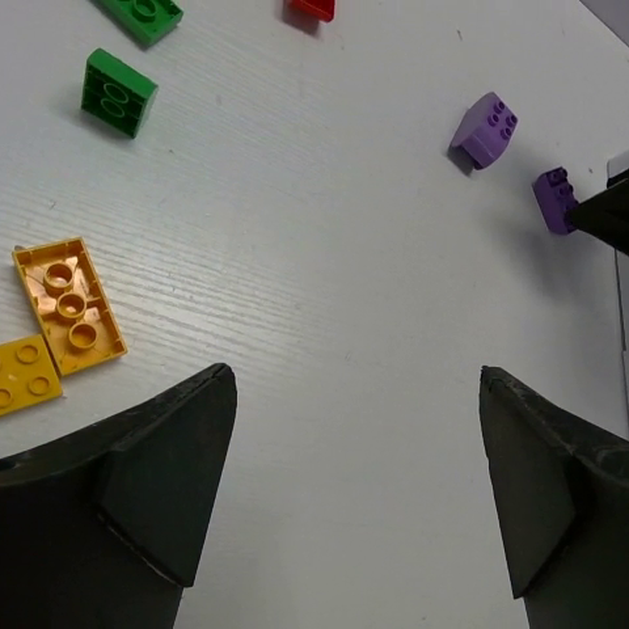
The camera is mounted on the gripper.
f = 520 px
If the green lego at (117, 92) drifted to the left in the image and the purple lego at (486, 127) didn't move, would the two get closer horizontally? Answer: no
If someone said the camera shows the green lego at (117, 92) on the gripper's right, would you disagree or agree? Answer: disagree
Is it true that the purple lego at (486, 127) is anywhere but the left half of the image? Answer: yes
